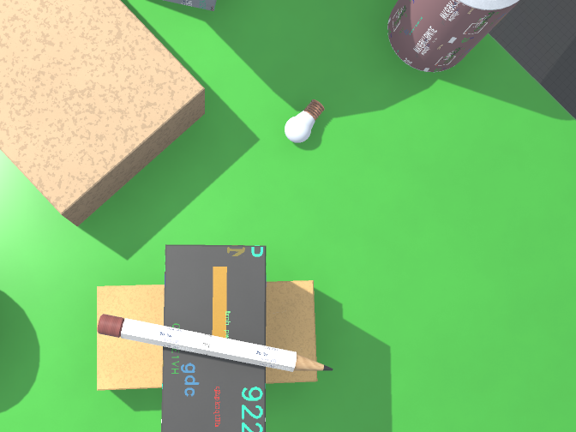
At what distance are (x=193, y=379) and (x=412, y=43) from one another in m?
0.289

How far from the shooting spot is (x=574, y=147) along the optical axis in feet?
1.869

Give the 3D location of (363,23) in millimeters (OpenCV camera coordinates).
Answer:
(58, -148, 565)

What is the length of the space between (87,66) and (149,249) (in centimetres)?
13.4

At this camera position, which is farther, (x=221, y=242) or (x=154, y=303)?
(x=221, y=242)

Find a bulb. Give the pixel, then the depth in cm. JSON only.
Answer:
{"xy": [303, 123], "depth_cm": 52.9}

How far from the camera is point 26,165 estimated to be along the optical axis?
0.461 metres

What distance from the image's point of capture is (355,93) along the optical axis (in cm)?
55.6

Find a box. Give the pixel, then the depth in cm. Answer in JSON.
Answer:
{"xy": [67, 93], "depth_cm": 47.0}

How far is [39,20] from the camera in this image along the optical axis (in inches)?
18.71

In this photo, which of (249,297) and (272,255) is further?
(272,255)

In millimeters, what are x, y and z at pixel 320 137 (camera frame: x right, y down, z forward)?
(24, -58, 548)

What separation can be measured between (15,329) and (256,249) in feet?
0.688

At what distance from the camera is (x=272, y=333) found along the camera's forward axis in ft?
1.601

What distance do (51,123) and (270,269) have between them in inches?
7.14

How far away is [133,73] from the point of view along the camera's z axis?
47.7 centimetres

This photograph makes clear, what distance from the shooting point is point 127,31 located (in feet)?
1.577

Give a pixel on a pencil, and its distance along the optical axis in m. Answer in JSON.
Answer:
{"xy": [206, 344], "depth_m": 0.379}

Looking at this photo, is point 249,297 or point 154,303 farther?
point 154,303

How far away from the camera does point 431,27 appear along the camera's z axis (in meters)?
0.493
